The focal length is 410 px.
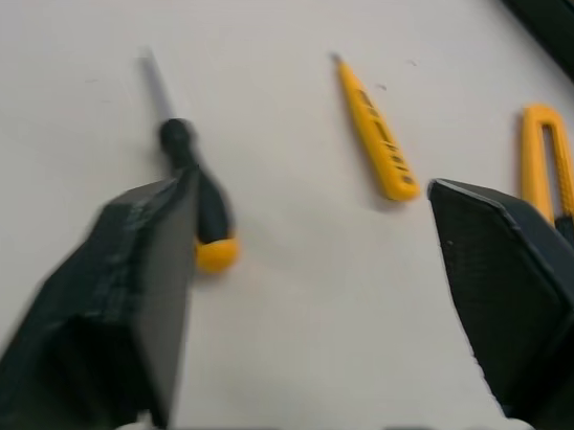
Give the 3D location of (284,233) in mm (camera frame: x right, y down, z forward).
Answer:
(-1, 8, 181)

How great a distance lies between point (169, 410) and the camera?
0.220ft

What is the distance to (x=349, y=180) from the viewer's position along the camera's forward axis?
207mm

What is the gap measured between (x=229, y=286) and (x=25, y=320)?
0.10 metres

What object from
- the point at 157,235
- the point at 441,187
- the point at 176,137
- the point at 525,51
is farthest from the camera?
the point at 525,51

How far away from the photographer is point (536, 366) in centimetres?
6.2

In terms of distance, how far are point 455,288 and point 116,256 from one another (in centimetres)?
6.6

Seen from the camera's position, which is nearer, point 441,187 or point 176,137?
point 441,187

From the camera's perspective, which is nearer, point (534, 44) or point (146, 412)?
point (146, 412)

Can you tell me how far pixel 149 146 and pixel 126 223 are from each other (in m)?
0.15

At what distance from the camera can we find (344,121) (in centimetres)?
23.4

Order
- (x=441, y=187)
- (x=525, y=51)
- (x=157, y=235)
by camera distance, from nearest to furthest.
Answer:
(x=157, y=235) → (x=441, y=187) → (x=525, y=51)

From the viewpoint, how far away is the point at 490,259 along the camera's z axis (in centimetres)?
7.2

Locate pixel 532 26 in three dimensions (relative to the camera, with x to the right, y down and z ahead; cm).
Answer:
(19.9, -15.2, 33.2)

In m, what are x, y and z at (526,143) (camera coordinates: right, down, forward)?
(0.138, -0.041, 0.237)

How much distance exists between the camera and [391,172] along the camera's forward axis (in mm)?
202

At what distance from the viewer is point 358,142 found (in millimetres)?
224

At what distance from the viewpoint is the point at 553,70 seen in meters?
0.30

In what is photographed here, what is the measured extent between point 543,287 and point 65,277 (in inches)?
2.76

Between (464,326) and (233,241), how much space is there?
10.2 cm

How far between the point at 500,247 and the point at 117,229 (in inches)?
2.47

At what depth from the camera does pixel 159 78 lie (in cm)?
23.8

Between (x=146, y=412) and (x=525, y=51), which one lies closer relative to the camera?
(x=146, y=412)
